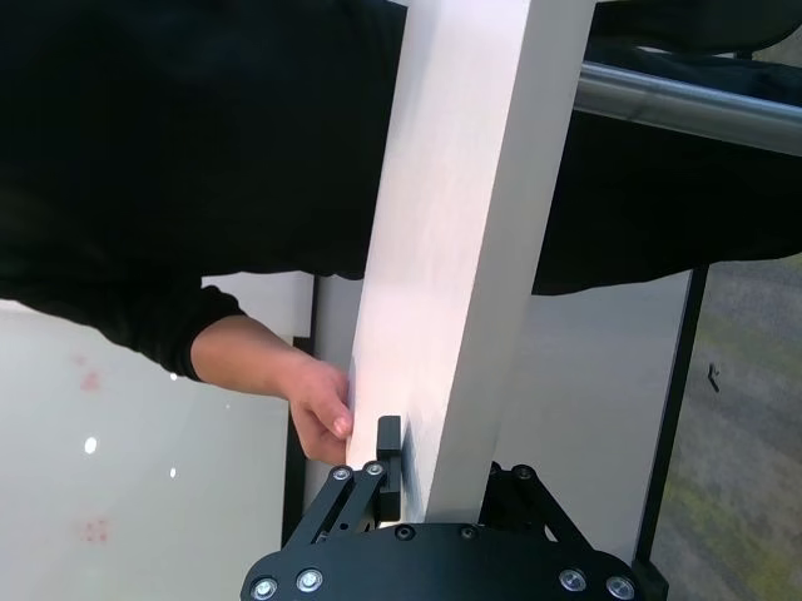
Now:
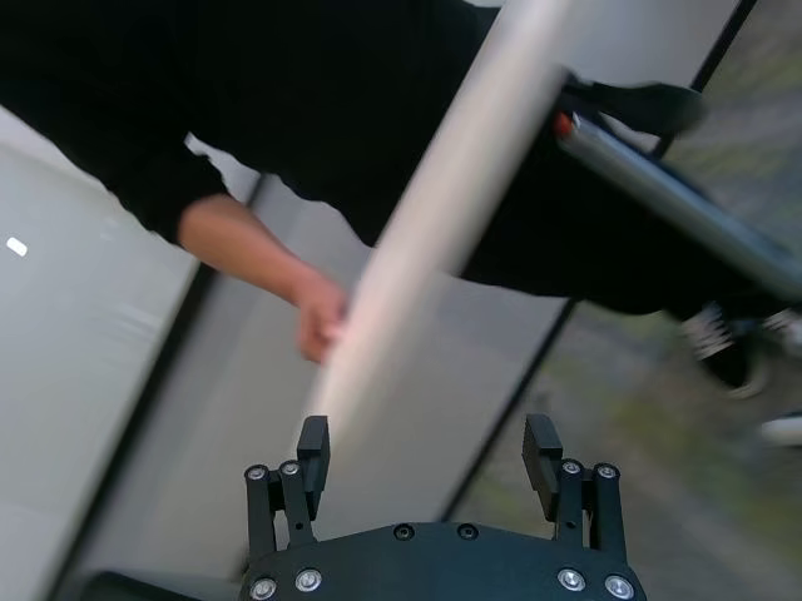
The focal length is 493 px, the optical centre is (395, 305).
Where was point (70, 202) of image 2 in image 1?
hidden
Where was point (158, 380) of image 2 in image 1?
[299, 480]
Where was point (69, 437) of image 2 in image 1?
[243, 555]
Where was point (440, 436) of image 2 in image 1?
[605, 447]
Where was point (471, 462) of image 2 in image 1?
[653, 465]
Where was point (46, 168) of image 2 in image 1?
hidden
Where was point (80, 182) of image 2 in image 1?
hidden
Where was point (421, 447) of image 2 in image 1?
[588, 466]
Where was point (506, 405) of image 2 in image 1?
[670, 390]
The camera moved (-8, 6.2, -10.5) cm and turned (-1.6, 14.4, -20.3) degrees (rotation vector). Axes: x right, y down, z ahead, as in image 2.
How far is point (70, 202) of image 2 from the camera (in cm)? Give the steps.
In image 1: hidden, so can't triangulate
Depth ≈ 117.9 cm
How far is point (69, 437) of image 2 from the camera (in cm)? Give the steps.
In image 1: (243, 555)
Lens distortion: small
With the camera's turn undone = (243, 555) rotated by (1.6, -14.4, 20.3) degrees = (8, 472)
Disparity in x = 8 - 69 = -61 px
Pixels from centre = 8 - 395 = -387 px
Depth = (focal length × move right - pixels from centre × move ahead) / disparity = (493 × (-8) - (-387) × (-10.5)) / (-61) = (-3944 - 4063.5) / (-61) = -8007.5 / (-61) = 131.3 cm
